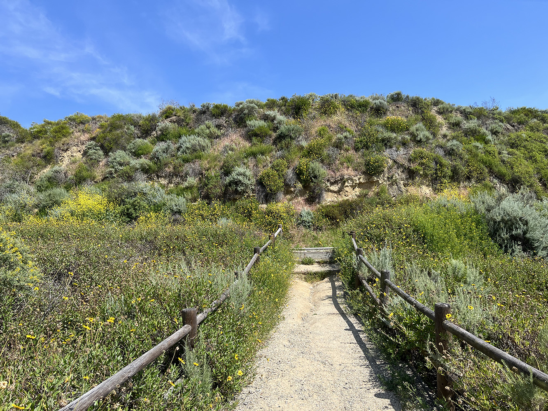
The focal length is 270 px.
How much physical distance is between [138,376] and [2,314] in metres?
1.89

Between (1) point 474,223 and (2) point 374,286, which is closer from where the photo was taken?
(2) point 374,286

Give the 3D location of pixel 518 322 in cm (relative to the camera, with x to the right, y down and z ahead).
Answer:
(274, 131, 306)

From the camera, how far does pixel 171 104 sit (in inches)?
909

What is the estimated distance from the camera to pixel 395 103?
21.6 metres

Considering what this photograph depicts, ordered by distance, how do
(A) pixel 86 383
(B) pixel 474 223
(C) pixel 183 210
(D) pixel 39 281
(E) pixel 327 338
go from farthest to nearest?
(C) pixel 183 210, (B) pixel 474 223, (E) pixel 327 338, (D) pixel 39 281, (A) pixel 86 383

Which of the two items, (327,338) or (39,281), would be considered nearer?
(39,281)

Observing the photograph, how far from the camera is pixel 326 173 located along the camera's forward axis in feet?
52.7

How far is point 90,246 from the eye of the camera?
5.89 metres

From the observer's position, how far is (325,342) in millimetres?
4879

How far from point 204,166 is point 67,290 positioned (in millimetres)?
13877

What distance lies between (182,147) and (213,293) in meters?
16.7

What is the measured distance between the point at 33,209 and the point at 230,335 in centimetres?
1755

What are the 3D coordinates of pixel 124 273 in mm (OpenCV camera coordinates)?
(-2467, 1121, 4531)

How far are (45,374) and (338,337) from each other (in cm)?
427

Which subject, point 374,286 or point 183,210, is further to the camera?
point 183,210

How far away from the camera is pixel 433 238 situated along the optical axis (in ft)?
26.1

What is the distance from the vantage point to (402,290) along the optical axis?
4.54 meters

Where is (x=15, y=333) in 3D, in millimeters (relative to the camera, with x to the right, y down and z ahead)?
(-2589, 1278, 2736)

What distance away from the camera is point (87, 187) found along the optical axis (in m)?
16.2

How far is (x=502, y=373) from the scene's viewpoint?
2.33 m

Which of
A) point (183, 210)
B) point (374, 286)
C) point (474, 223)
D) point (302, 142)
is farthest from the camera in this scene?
point (302, 142)

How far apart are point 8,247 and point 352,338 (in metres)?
5.61
